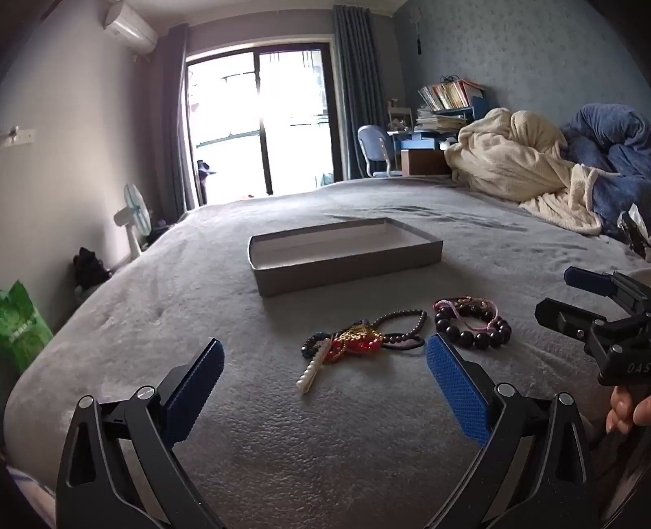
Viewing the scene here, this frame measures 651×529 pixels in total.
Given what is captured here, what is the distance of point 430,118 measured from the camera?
130.5 cm

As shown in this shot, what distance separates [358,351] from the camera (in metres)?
0.193

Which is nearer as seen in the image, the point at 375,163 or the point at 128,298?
the point at 128,298

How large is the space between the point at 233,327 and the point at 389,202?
74.3cm

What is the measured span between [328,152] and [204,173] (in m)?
1.530

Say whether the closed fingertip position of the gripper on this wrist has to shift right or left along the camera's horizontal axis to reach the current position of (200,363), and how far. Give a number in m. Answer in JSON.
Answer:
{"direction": "left", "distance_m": 0.049}

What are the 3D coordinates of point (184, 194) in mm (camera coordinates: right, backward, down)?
(-1497, -2286, -790)

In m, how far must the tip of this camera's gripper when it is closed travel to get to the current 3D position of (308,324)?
0.128

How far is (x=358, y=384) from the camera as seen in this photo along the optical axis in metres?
0.165

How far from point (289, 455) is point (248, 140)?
124.82 inches

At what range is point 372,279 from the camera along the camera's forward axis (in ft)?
1.135

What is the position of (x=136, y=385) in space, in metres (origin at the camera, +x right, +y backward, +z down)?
(-0.166, -0.156, 0.102)

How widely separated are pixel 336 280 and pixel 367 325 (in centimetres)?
11.1

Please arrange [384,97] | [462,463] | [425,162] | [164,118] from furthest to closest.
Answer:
[384,97], [164,118], [425,162], [462,463]

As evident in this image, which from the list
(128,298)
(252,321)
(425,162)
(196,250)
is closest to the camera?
(252,321)

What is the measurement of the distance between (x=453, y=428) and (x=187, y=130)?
120.41 inches

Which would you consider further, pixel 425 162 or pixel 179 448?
pixel 425 162

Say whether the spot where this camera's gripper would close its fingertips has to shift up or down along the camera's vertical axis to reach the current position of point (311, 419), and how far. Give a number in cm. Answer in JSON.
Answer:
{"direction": "down", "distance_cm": 6.3}

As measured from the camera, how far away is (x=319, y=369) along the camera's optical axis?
7.30 inches

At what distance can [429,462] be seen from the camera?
0.103m

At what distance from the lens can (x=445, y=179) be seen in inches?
49.98

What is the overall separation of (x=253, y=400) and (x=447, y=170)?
1.594 m

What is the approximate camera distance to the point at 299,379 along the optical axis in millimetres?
177

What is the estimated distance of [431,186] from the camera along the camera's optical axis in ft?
3.934

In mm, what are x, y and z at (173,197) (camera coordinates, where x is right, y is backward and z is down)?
(-1584, -2191, -748)

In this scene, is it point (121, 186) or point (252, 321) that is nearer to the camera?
point (252, 321)

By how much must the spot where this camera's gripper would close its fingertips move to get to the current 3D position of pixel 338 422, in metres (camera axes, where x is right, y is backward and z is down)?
(0.009, -0.008, 0.063)
